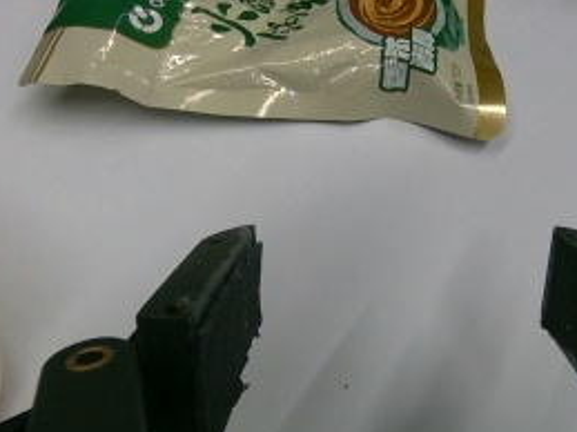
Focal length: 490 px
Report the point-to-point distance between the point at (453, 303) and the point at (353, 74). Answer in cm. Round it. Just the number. 9
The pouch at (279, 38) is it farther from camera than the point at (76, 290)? yep
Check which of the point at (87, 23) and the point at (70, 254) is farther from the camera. point at (87, 23)
